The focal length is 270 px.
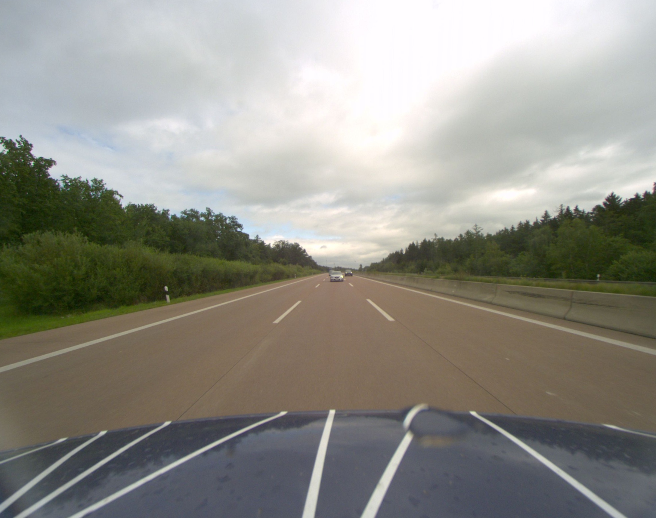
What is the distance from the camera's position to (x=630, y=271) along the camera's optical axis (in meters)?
35.3

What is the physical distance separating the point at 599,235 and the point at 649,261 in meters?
10.8

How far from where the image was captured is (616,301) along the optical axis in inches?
241

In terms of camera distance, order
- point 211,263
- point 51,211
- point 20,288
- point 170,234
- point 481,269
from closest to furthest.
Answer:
point 20,288
point 211,263
point 51,211
point 170,234
point 481,269

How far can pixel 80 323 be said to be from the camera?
32.1ft

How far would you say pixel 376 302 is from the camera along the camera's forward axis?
528 inches

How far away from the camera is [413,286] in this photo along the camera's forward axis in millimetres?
21964

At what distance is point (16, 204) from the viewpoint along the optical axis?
102 feet

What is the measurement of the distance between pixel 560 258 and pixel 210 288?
57.4 metres

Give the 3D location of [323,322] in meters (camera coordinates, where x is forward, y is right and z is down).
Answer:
(8.70, -0.13, 2.06)

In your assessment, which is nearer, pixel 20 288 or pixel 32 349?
pixel 32 349

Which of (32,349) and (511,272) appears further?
(511,272)

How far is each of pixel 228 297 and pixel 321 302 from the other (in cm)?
793

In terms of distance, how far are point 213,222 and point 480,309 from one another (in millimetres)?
75533

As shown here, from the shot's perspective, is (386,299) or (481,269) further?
(481,269)

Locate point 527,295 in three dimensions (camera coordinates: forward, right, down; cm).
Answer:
(903, 671, 123)

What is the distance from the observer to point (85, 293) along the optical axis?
15235 millimetres

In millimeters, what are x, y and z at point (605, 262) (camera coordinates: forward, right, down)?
(43120, 44600, 690)

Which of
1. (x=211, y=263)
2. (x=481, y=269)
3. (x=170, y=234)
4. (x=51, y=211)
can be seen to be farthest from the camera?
(x=481, y=269)

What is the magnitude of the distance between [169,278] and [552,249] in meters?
58.1

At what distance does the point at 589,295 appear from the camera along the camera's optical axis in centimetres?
704

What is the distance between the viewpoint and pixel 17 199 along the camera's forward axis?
36930 millimetres

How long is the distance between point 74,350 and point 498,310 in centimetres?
1275
